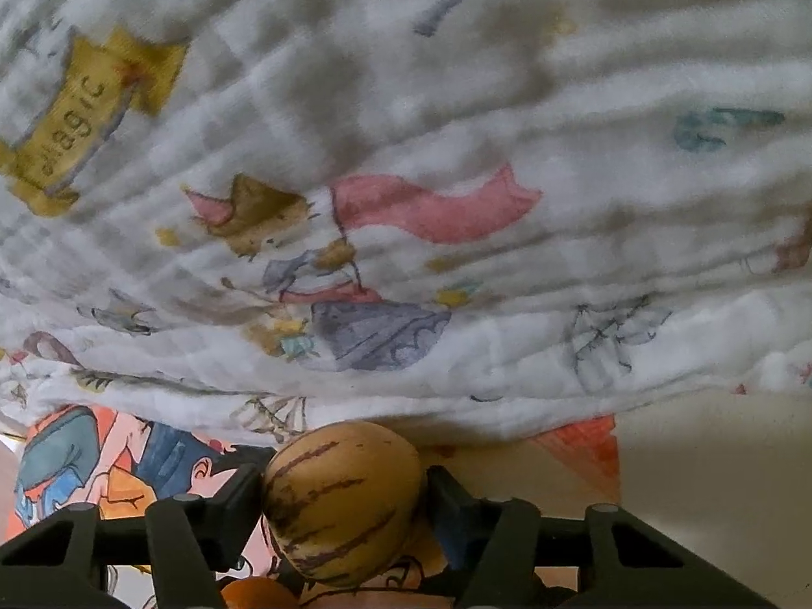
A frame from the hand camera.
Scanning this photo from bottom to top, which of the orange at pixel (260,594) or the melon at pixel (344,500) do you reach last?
The melon
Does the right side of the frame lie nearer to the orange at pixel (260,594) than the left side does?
No
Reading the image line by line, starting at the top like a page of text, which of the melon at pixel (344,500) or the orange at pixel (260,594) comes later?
The orange
